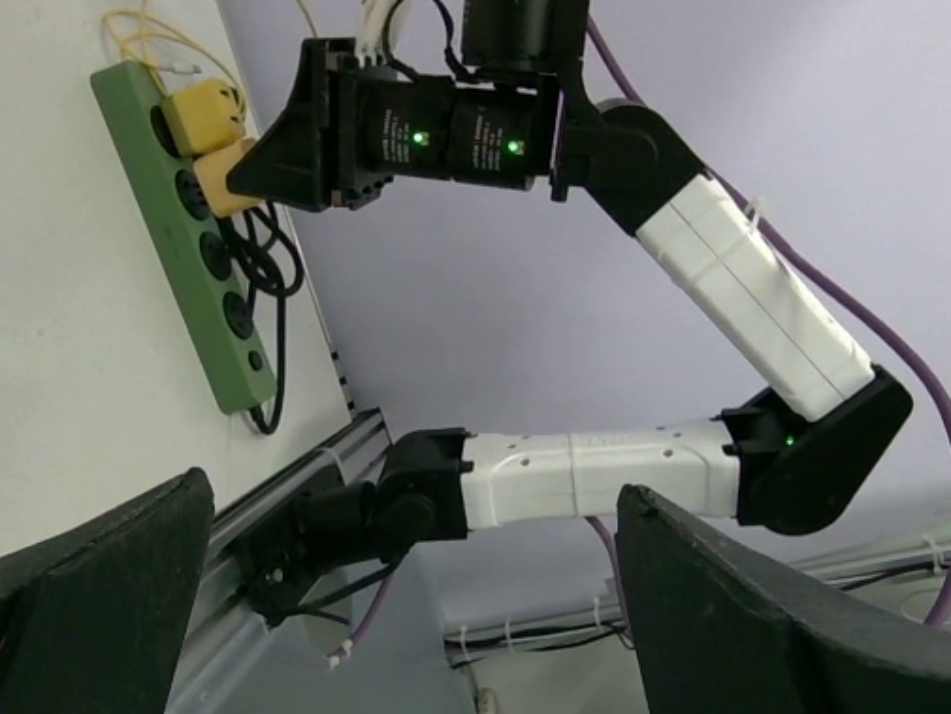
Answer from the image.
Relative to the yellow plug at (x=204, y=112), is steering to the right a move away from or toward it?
away from
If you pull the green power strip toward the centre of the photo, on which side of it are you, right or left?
right
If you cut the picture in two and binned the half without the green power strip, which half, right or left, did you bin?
right
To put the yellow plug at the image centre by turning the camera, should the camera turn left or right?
left
